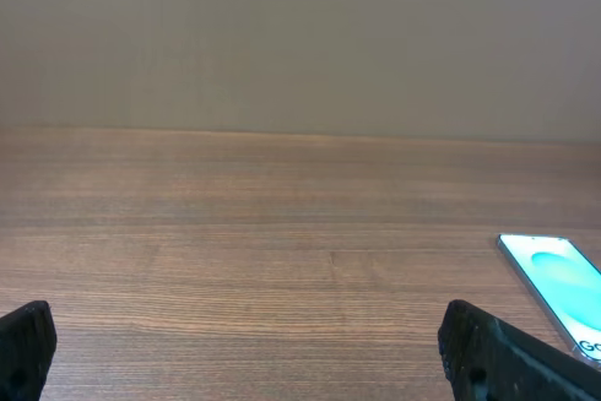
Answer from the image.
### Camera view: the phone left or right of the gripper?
right

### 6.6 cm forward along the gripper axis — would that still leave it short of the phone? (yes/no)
yes

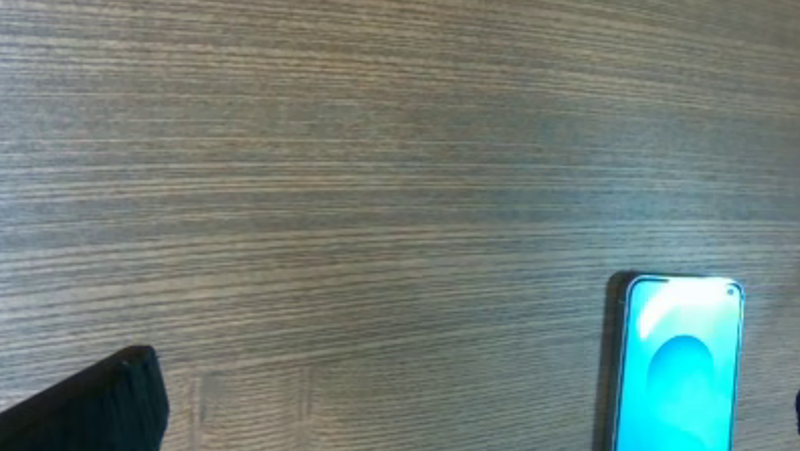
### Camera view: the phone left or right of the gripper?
right

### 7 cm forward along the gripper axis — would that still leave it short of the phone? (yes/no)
yes

